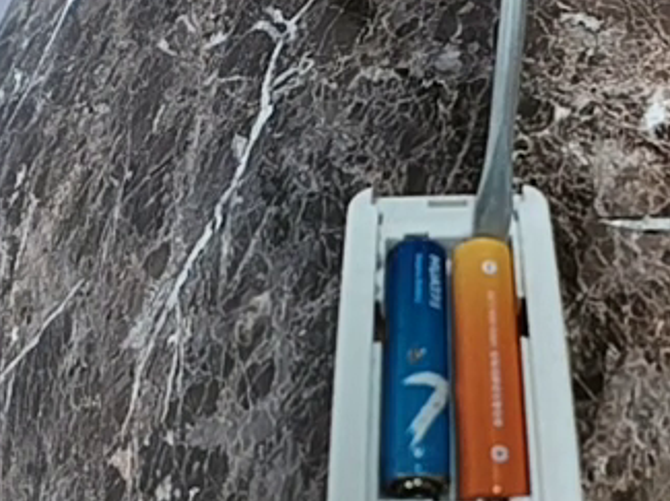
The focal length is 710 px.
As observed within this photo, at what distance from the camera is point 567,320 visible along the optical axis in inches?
7.38

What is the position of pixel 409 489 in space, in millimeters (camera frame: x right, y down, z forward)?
(10, 33, 95)

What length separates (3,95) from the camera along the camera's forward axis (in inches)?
18.97

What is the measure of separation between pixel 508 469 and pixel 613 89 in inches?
6.02

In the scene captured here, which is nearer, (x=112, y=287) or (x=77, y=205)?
(x=112, y=287)

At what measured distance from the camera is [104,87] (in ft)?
1.27

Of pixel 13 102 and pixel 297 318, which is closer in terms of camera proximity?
pixel 297 318

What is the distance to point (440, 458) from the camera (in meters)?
0.10

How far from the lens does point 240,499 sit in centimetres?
23.0

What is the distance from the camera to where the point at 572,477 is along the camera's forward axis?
8.8 cm

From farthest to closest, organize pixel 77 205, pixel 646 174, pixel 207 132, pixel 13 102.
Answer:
pixel 13 102 > pixel 77 205 > pixel 207 132 > pixel 646 174

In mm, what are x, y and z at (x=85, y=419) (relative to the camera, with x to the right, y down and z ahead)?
(-112, 71, 294)

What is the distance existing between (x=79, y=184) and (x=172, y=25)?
0.319ft

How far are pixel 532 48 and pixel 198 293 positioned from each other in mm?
155

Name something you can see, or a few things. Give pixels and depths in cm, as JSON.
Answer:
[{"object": "orange battery", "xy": [489, 370], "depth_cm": 10.1}, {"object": "blue battery", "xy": [417, 365], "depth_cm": 10.3}]

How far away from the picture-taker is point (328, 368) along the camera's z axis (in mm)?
228

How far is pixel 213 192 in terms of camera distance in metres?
0.29
